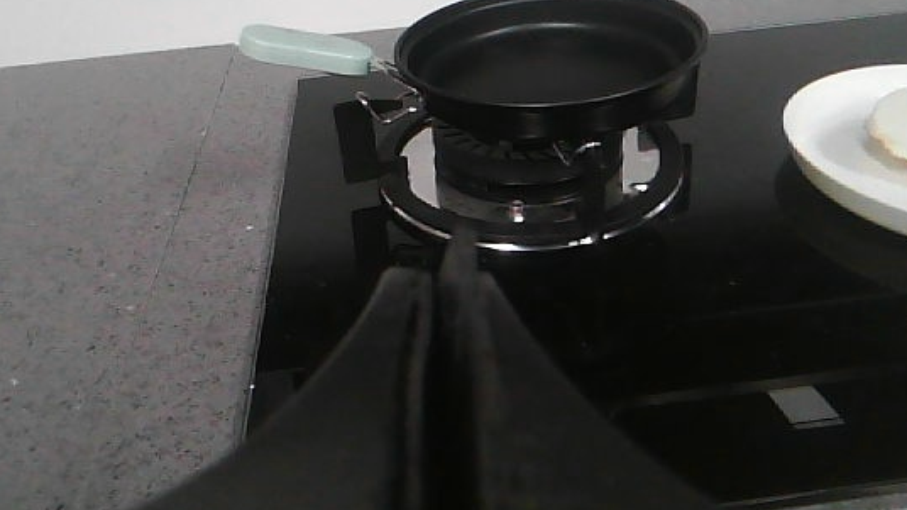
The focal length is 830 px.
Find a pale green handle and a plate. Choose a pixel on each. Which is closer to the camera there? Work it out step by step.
Pale green handle: at (278, 46), depth ≈ 39.6 cm
Plate: at (835, 151), depth ≈ 46.7 cm
Compare the depths: 39.6 < 46.7
Answer: pale green handle
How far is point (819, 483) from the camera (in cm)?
29.3
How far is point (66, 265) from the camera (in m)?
0.452
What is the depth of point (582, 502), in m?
0.063
